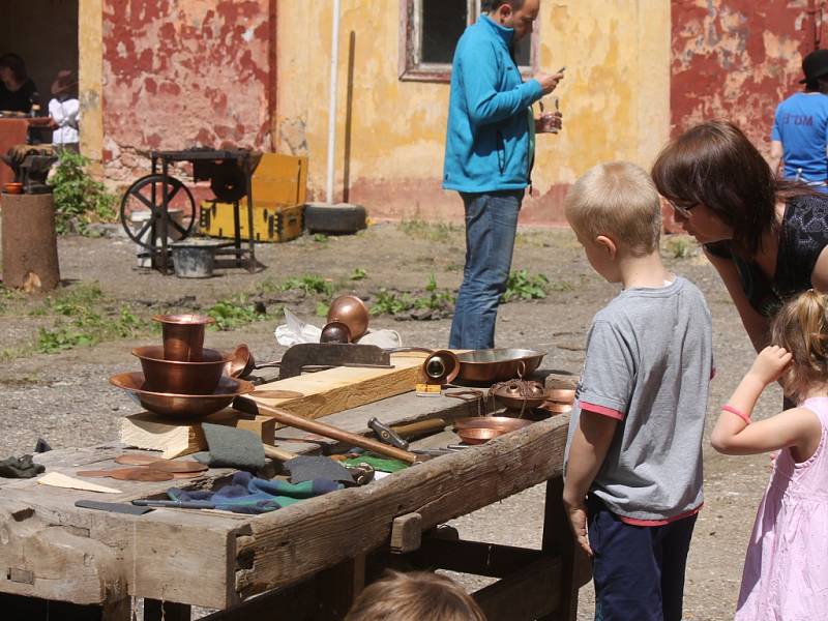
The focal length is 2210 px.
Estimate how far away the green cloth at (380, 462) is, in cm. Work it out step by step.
Opposite edges: (346, 458), (406, 468)
Real size ≈ 14.7 cm
Size in pixels = √((406 − 346)² + (468 − 458)²) = 61 px
Distance = focal length × real size ÷ size in pixels = 2210 × 14.7 ÷ 61 = 532.6 cm
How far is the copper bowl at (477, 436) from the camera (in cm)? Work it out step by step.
Opposite edges: (457, 432), (503, 432)
Real size ≈ 12.2 cm
Size in pixels = 503 − 457 = 46 px
Distance = focal length × real size ÷ size in pixels = 2210 × 12.2 ÷ 46 = 586.1 cm
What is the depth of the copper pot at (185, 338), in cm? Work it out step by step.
Opposite edges: (155, 319), (208, 319)
Real size ≈ 12.5 cm
Size in pixels = 208 − 155 = 53 px
Distance = focal length × real size ÷ size in pixels = 2210 × 12.5 ÷ 53 = 521.2 cm
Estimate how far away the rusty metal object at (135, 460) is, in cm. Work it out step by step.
Opposite edges: (115, 458), (160, 459)
Real size ≈ 10.3 cm
Size in pixels = √((160 − 115)² + (459 − 458)²) = 45 px
Distance = focal length × real size ÷ size in pixels = 2210 × 10.3 ÷ 45 = 505.8 cm
